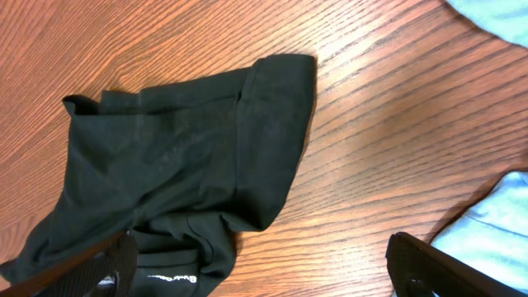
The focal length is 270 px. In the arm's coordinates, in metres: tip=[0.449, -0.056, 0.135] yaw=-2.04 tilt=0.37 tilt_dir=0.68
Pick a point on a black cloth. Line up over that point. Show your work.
Black cloth: at (186, 148)
Where the gripper would land: (319, 145)
Offset right in the image ≈ -0.129 m
Offset up in the image ≈ -0.015 m
Image right, in the arm's axes = (cos(yaw), sin(yaw)) = (cos(-2.04), sin(-2.04)) = (-0.452, -0.892)
Image up, in the arm's axes = (-sin(yaw), cos(yaw)) = (0.892, -0.452)
Move = offset right × image right + offset up × image up = -0.129 × (-0.452, -0.892) + (-0.015) × (0.892, -0.452) = (0.045, 0.122) m
New position = tip + move = (0.449, -0.056) + (0.045, 0.122) = (0.494, 0.066) m
Distance to move = √(0.045² + 0.122²) = 0.130 m
Lined up already (within 0.02 m)? 0.130 ≥ 0.02, so no
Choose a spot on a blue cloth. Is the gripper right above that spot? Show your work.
Blue cloth: at (499, 16)
Where the gripper would land: (319, 145)
Offset right in the image ≈ 0.101 m
Offset up in the image ≈ 0.092 m
Image right, in the arm's axes = (cos(yaw), sin(yaw)) = (cos(-2.04), sin(-2.04)) = (-0.452, -0.892)
Image up, in the arm's axes = (-sin(yaw), cos(yaw)) = (0.892, -0.452)
Move = offset right × image right + offset up × image up = 0.101 × (-0.452, -0.892) + 0.092 × (0.892, -0.452) = (0.036, -0.132) m
New position = tip + move = (0.449, -0.056) + (0.036, -0.132) = (0.485, -0.188) m
Distance to move = √(0.036² + (-0.132)²) = 0.137 m
Lined up (within 0.02 m)? 0.137 ≥ 0.02, so no
